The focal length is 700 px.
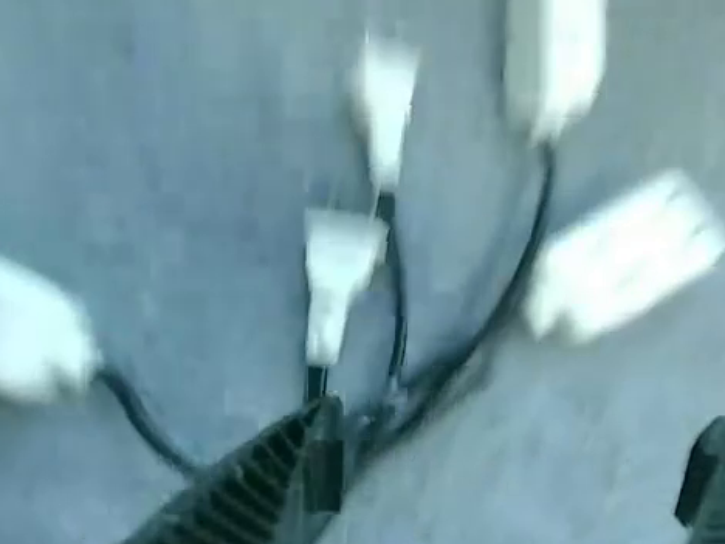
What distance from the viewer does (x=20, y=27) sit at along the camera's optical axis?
244 mm

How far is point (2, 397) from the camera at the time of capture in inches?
8.00

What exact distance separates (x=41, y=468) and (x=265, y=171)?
0.358 feet

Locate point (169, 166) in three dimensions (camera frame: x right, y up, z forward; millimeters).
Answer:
(-62, 34, 229)

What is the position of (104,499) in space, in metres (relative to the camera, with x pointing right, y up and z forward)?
(-0.071, -0.063, 0.195)

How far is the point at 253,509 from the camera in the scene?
0.10 metres

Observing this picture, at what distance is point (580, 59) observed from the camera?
22.4 cm

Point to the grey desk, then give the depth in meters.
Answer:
(120, 73), 0.239 meters

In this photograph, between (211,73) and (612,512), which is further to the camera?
(211,73)

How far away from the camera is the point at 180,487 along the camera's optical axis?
19.7 centimetres

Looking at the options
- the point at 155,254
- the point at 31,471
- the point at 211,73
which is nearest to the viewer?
the point at 31,471

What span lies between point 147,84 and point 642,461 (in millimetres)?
198

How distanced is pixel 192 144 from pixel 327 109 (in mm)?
46

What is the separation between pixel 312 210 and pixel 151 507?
0.10 m

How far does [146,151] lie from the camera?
0.23 metres

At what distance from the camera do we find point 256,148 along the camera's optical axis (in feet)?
0.76

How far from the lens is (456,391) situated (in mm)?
208

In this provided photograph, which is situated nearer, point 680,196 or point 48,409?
point 48,409
